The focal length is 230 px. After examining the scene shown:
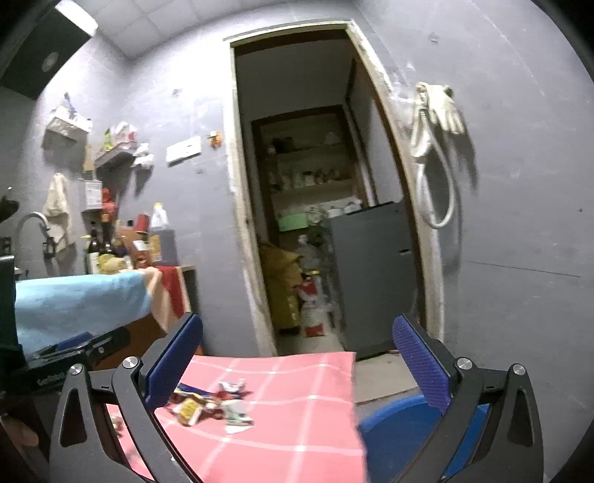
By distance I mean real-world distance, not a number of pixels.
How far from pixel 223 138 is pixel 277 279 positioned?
1.178 metres

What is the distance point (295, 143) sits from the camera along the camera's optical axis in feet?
6.992

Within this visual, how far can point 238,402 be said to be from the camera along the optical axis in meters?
0.281

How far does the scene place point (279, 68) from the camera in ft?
4.575

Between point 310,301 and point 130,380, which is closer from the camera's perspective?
point 130,380

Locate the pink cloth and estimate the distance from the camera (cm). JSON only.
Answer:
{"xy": [297, 438], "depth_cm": 21.1}

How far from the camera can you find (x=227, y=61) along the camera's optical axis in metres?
0.848

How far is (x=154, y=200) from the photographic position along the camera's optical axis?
0.871 m

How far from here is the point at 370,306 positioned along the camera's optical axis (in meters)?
1.167

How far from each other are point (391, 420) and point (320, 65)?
2.092m

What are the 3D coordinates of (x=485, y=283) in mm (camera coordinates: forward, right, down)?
(583, 669, 125)

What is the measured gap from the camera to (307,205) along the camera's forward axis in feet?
6.968

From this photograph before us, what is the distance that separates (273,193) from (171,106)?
4.394 ft

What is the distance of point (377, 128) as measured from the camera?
4.635 ft

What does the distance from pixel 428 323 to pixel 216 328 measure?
35.51 inches

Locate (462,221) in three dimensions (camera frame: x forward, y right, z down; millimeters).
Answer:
(693, 638, -97)

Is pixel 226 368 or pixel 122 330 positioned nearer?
pixel 122 330

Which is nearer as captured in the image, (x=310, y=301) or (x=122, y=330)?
(x=122, y=330)
